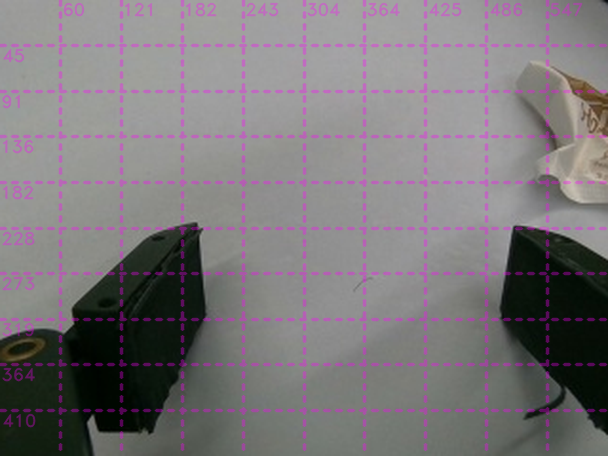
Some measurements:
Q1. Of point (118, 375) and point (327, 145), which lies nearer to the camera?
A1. point (118, 375)

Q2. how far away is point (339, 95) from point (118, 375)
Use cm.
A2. 11

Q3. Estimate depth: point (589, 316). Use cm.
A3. 7

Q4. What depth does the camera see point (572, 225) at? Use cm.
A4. 11

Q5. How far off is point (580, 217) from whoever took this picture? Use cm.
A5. 11

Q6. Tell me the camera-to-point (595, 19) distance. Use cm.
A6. 15

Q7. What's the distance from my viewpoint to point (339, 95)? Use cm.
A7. 14

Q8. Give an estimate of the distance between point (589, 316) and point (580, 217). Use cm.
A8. 6

